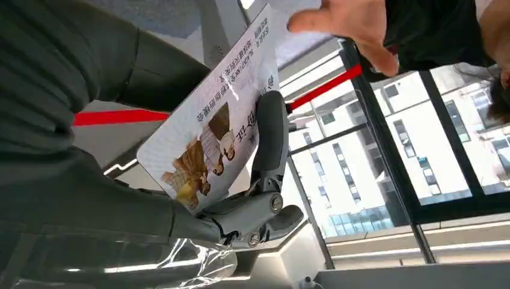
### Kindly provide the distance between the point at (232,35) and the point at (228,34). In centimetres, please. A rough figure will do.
3 centimetres

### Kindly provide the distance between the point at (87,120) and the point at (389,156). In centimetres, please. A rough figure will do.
303 centimetres

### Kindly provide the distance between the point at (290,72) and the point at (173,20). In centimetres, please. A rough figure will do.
191 centimetres

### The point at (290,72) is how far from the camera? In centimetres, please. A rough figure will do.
334 centimetres

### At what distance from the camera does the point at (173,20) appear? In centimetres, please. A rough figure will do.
172 centimetres

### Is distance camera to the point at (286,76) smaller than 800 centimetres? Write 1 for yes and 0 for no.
1

